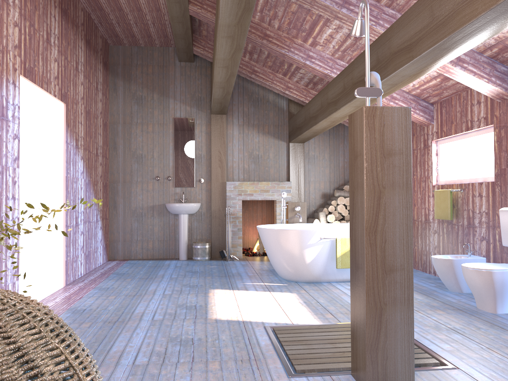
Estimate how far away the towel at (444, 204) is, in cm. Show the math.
Opposite edges: (443, 189), (444, 219)
True span ≈ 36.4 cm
Span in pixels = √((444 - 443)² + (219 - 189)²) = 30 px
Focal length ≈ 440 px
Depth = focal length × true span / span in pixels = 440 × 36.4 / 30 = 533.9 cm
